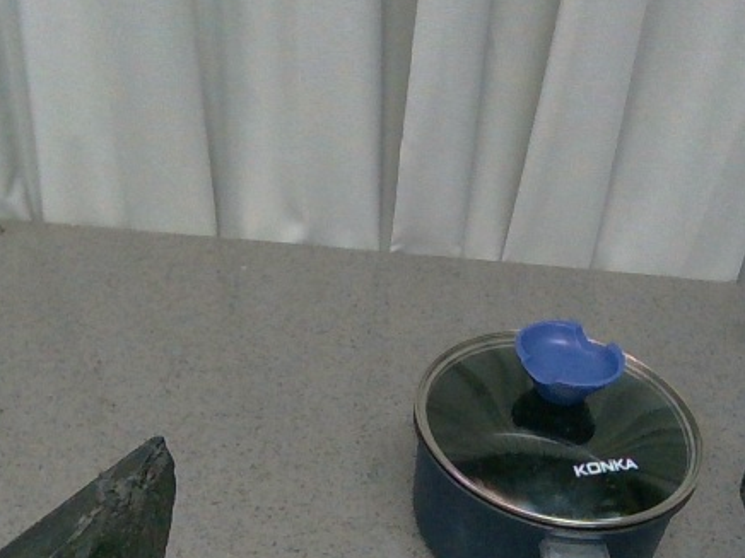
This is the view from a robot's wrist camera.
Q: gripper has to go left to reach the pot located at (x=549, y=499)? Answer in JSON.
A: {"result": false}
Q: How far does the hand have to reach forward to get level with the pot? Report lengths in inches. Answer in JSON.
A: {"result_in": 7.2}
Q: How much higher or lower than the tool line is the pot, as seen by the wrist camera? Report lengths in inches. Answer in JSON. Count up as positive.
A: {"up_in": -7.0}
